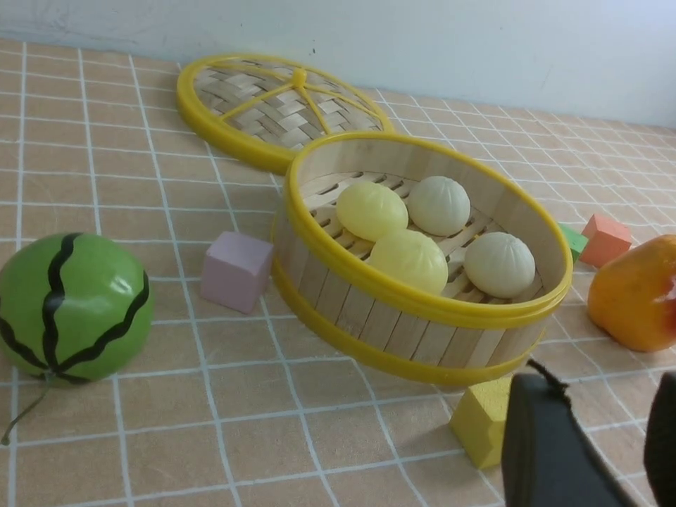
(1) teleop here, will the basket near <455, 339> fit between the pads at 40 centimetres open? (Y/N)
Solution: Y
